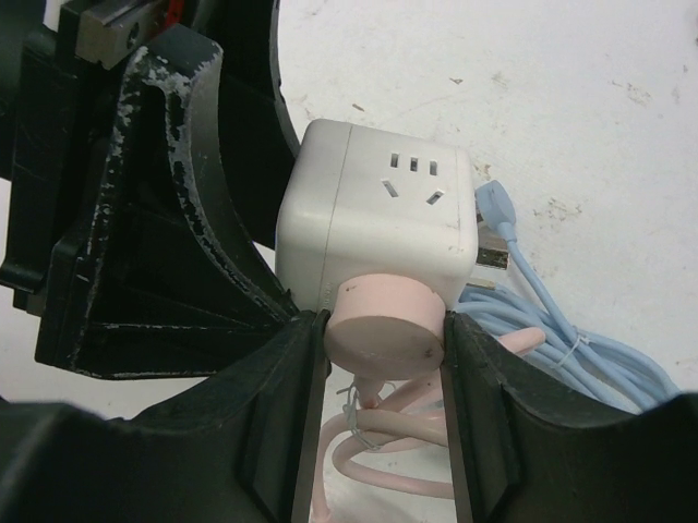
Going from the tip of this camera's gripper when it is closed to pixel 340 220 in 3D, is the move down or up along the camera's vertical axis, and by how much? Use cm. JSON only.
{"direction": "up", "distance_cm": 2.9}

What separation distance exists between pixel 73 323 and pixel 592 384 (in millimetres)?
288

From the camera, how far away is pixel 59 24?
95mm

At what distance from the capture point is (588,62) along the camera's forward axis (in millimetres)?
410

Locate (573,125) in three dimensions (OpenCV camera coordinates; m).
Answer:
(0.192, -0.116, 0.388)

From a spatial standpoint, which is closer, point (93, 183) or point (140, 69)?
point (140, 69)

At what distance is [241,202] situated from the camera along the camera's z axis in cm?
19.8

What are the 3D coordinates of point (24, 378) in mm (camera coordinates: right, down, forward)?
(-235, 85, 363)

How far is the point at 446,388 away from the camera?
5.12 inches

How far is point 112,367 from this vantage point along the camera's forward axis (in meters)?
0.142

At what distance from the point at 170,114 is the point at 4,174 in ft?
0.243

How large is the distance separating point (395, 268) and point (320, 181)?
0.034m

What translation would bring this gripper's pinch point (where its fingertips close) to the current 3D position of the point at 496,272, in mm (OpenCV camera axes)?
(101, -9, 200)

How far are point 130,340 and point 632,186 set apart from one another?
14.70 inches

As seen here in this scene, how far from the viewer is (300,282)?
142mm

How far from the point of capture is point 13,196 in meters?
0.121

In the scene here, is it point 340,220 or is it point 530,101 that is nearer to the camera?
point 340,220

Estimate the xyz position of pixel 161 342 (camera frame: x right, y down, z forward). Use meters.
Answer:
(-0.056, 0.025, 0.148)

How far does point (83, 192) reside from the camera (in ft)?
0.426

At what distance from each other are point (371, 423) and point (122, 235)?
102 millimetres

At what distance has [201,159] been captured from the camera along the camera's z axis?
0.329ft

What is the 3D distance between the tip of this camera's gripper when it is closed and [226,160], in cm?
8.9

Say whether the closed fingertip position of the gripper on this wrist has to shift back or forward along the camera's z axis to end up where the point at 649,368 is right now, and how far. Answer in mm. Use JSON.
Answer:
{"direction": "forward", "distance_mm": 137}

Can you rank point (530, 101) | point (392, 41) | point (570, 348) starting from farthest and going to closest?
point (392, 41), point (530, 101), point (570, 348)

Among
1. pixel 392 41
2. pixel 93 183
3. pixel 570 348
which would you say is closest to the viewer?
pixel 93 183

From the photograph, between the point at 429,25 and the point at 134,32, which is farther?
the point at 429,25

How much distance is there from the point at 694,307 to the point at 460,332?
0.300 m
